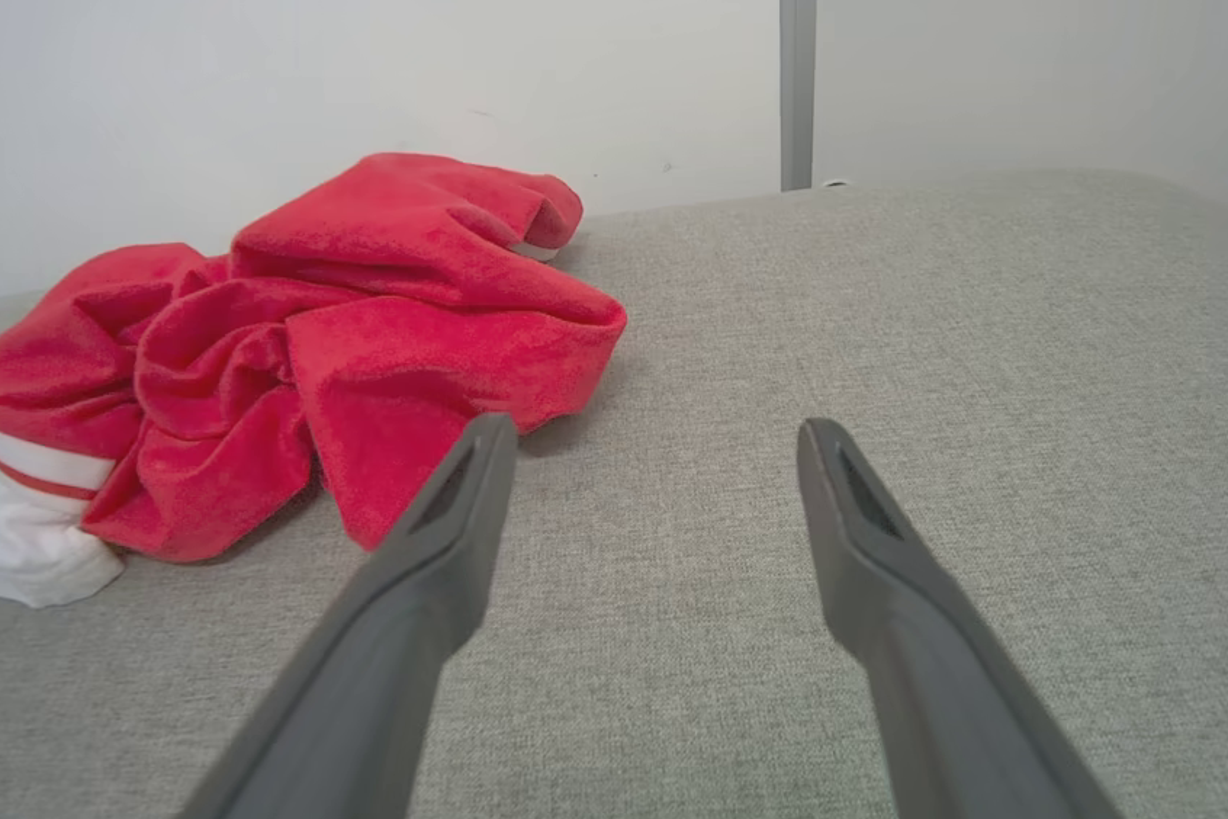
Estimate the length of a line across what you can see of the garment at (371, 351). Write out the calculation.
Actual span ≈ 17.9 cm
Opposite edges: (8, 484), (572, 278)
Apparent span = √((572 − 8)² + (484 − 278)²) = 600 px
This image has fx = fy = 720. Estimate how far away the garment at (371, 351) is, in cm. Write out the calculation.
Distance from the camera = focal length × actual span / apparent span = 720 × 17.9 / 600 = 21.5 cm
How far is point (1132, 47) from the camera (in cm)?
60.9
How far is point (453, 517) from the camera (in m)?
0.087
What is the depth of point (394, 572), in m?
0.078
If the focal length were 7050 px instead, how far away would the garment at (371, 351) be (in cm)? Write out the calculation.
Distance from the camera = focal length × actual span / apparent span = 7050 × 17.9 / 600 = 210.3 cm
